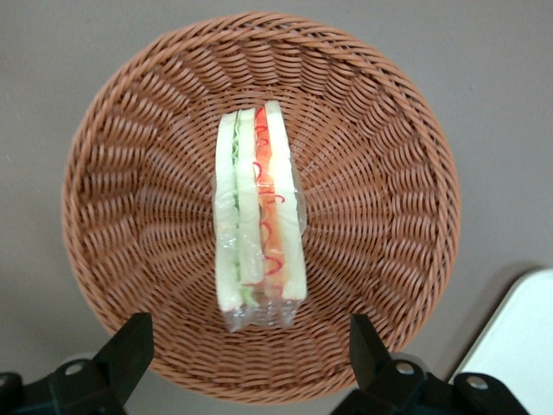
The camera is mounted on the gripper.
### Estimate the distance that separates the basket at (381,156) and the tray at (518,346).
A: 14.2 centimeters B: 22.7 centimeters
B: 22.7 centimeters

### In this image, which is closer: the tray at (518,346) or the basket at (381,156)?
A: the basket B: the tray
A: the basket

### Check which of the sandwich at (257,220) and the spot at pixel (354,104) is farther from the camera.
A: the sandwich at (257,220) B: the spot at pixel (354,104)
B: the spot at pixel (354,104)

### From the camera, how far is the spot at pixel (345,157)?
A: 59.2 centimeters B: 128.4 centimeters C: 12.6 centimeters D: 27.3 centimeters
D: 27.3 centimeters

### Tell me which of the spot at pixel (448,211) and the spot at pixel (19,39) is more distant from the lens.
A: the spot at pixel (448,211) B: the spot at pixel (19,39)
B: the spot at pixel (19,39)

